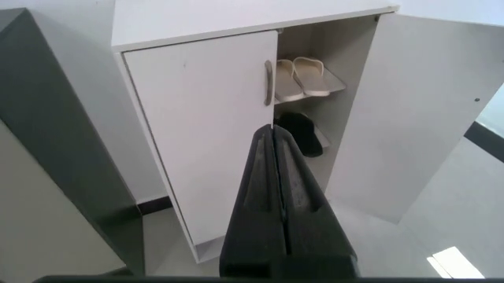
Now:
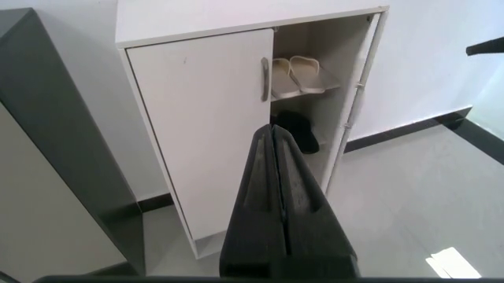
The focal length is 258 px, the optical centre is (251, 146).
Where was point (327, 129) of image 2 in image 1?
[332, 132]
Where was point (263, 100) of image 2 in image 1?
[266, 104]
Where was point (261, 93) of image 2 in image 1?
[265, 97]
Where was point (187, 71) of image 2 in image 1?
[187, 75]
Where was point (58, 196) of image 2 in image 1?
[54, 204]
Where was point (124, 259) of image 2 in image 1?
[124, 265]
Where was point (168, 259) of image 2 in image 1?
[168, 263]
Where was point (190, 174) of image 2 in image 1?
[190, 179]
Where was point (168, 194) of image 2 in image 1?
[168, 197]
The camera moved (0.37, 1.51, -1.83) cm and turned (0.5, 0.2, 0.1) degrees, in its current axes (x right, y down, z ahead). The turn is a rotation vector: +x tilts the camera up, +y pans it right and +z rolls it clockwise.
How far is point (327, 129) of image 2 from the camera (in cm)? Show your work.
Same point in image 1: (332, 132)
Lens distortion: small
Corrected for the turn = (332, 132) rotated by (-0.5, -0.2, -0.1) degrees = (331, 134)
Parallax in y = 134 − 129 = 5 px, too small to triangulate
Depth ≈ 72.7 cm
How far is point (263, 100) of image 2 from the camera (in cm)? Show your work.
Same point in image 1: (266, 104)
Lens distortion: small
Corrected for the turn = (266, 104) rotated by (-0.5, -0.2, -0.1) degrees = (265, 106)
Parallax in y = 106 − 100 = 6 px, too small to triangulate
Depth ≈ 50.3 cm
